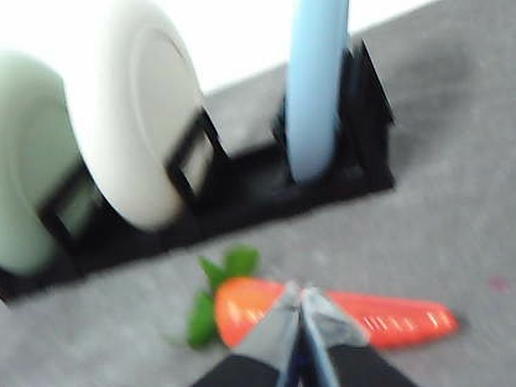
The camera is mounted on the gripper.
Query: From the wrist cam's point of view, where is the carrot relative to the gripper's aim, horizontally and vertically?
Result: 1.9in right / 3.6in down
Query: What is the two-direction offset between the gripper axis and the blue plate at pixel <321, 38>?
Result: 0.5in right / 1.5in up
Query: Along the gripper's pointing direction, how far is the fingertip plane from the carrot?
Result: 5.1in
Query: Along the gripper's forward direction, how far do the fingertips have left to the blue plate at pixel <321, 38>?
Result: 9.6in
